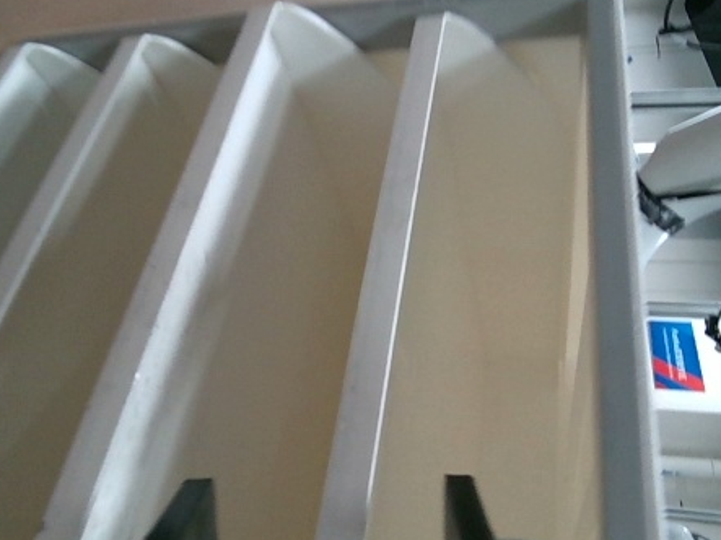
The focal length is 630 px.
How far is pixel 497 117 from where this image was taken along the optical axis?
9.77 inches

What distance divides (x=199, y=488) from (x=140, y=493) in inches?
1.14

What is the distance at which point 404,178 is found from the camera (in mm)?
204

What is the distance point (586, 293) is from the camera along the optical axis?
0.17 meters

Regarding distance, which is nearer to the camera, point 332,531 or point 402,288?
point 332,531

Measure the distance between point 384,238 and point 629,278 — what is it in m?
0.07

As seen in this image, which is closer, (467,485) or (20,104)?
(467,485)

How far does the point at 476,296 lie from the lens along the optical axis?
0.903ft

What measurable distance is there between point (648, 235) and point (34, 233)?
69.3 cm

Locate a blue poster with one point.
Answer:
(677,355)

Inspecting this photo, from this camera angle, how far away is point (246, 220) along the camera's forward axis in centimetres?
22.4

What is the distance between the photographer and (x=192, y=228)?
0.20 m

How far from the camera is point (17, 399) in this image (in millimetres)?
215

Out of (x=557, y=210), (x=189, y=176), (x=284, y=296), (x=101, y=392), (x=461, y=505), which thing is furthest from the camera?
(x=557, y=210)

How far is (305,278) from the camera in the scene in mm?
243

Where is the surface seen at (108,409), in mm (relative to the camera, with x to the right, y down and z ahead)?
(-66, 36, 166)

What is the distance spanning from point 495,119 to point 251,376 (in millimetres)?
136

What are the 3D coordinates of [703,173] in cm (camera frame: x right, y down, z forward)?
(36.2, -10.2, 65.5)
